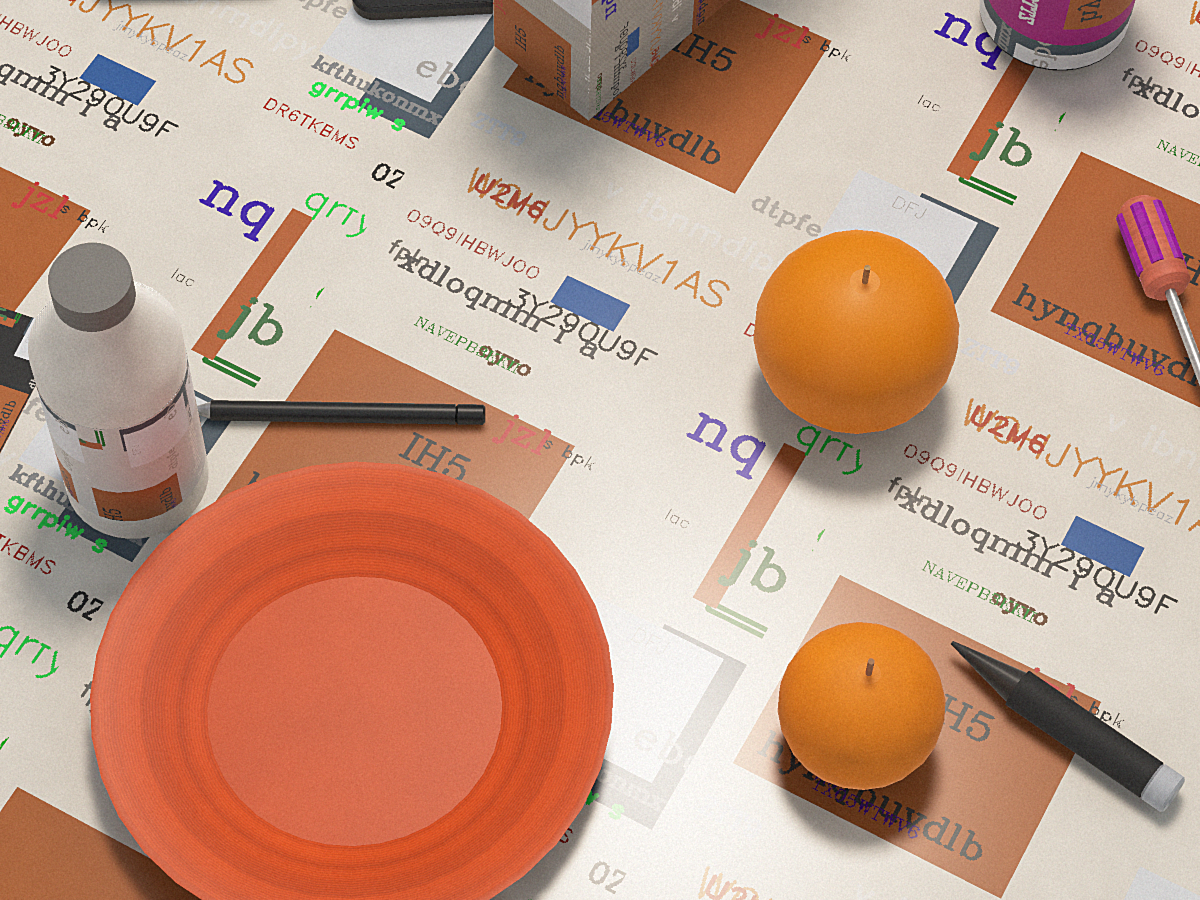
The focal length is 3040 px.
1. distance the marker @ x=1079, y=730 and the pen @ x=343, y=412
Roughly is fine.
distance from the marker @ x=1079, y=730 to the pen @ x=343, y=412 is roughly 13 inches
2. distance the plate @ x=352, y=691 and the bottle @ x=117, y=396
Roughly is fine.
distance from the plate @ x=352, y=691 to the bottle @ x=117, y=396 is roughly 6 inches
3. distance the point at x=937, y=550 and the point at x=315, y=502
Roughly is fine.
distance from the point at x=937, y=550 to the point at x=315, y=502 is roughly 10 inches
4. distance the point at x=694, y=846 and the point at x=834, y=257
Roughly is fine.
distance from the point at x=694, y=846 to the point at x=834, y=257 is roughly 9 inches
5. distance the point at x=4, y=179 and the point at x=835, y=705
Roughly is fine.
distance from the point at x=4, y=179 to the point at x=835, y=705 is roughly 17 inches
6. Give me the range from the camera to the plate @ x=352, y=691. Roughly is fine.
As far as I can tell, the plate @ x=352, y=691 is 46 inches from the camera.
7. Find the distance between the pen @ x=343, y=412 and the camera. Roughly is fine.
In camera coordinates, the pen @ x=343, y=412 has a depth of 48 inches.
